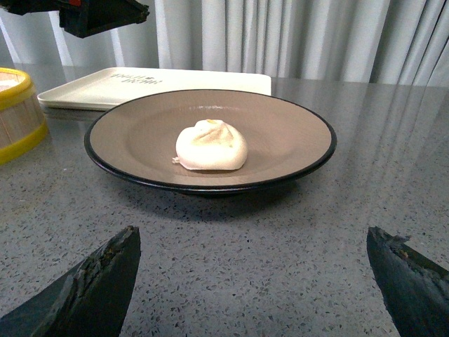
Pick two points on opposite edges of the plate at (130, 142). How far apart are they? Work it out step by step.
Physical span: about 20.4 cm
Edge pixels: (85, 141), (336, 141)
Span in pixels = 336 - 85 = 251 px
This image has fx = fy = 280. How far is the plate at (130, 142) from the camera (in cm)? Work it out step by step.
Distance from the camera = focal length * physical span / span in pixels = 280 * 20.4 / 251 = 22.8 cm
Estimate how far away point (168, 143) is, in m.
0.280
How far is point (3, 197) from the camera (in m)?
0.240
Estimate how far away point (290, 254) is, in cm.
18.8
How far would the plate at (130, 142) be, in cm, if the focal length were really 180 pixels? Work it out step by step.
Distance from the camera = focal length * physical span / span in pixels = 180 * 20.4 / 251 = 14.6 cm
